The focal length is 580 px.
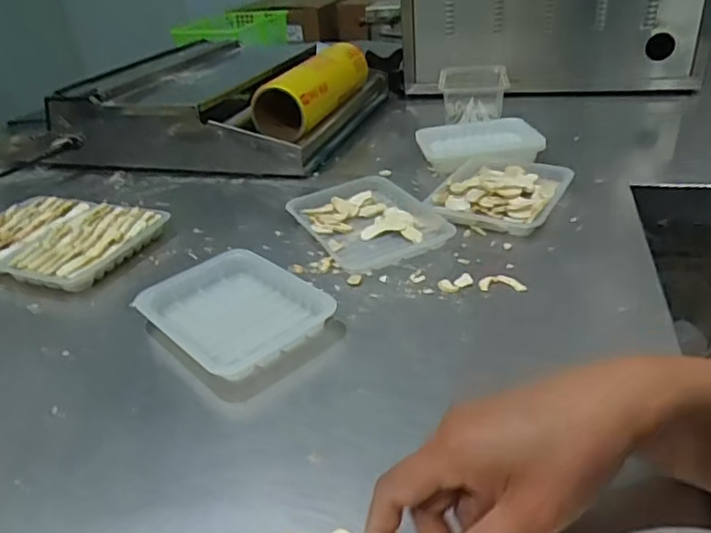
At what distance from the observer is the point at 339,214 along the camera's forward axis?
2.252ft

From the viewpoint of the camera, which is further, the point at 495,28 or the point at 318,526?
the point at 495,28

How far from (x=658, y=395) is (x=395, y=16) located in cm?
126.7

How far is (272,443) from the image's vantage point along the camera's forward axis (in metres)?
0.406

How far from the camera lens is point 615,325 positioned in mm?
486

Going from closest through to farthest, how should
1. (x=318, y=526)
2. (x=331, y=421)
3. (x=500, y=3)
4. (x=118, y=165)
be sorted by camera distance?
(x=318, y=526) → (x=331, y=421) → (x=118, y=165) → (x=500, y=3)

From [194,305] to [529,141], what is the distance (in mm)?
559

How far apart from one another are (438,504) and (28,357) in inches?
16.00

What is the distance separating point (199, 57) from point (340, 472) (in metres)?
0.990

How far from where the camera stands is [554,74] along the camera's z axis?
135.3 cm

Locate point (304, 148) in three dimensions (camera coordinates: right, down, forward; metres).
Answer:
(-0.076, -0.175, 0.852)

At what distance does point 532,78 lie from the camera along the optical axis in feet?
4.493

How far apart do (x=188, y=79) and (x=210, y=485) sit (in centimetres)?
80.8

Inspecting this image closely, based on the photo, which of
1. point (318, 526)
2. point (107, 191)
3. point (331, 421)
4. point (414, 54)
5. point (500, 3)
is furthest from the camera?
point (414, 54)

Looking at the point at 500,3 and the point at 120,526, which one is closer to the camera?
the point at 120,526

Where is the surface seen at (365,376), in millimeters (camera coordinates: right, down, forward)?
(8, 86, 454)

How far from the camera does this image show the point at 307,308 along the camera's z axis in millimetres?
524

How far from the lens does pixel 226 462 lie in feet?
1.300

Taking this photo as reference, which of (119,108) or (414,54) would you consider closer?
(119,108)

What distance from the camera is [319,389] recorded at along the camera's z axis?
445 millimetres

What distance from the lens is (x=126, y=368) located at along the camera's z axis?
1.613 ft

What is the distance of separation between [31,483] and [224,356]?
16.0cm

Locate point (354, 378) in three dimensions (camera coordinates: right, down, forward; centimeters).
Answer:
(-0.1, 8.8, 45.2)
